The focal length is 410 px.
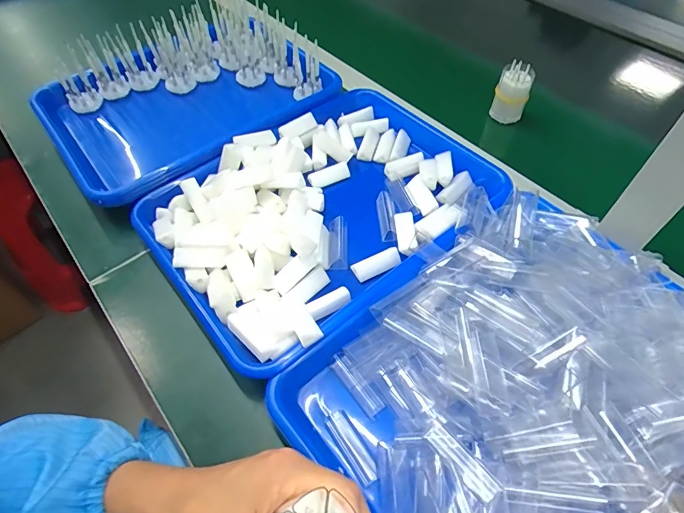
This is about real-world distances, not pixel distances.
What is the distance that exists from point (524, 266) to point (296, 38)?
380 mm

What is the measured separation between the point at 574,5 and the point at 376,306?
5.832 ft

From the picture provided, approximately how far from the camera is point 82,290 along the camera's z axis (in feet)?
3.747

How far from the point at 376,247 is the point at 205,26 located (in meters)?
0.412

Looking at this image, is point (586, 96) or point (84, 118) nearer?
point (84, 118)

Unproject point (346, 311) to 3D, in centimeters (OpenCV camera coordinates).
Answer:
(0.4, 4.6, 34.5)

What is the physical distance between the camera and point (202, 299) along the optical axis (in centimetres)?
36.1

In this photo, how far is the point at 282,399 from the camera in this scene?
322 mm

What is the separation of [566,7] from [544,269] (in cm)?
169.3

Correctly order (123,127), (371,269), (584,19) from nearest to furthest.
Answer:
(371,269) < (123,127) < (584,19)

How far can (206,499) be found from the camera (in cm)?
23.4

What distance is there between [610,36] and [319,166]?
1.685 metres

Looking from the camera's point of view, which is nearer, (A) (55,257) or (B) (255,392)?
(B) (255,392)

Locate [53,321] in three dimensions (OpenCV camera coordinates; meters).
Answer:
(-0.804, 0.181, 1.153)

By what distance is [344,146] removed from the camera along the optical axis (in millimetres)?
502

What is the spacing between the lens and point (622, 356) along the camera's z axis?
0.974 feet

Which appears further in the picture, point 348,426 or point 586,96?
point 586,96

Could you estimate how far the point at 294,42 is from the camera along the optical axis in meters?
0.509

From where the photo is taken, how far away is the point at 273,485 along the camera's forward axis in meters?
0.236

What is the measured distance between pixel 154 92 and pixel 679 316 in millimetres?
621

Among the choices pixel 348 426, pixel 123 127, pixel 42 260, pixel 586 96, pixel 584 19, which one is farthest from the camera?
pixel 586 96

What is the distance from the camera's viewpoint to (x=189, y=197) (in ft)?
1.345

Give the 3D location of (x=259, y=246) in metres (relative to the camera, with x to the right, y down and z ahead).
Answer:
(-0.076, -0.009, 0.382)
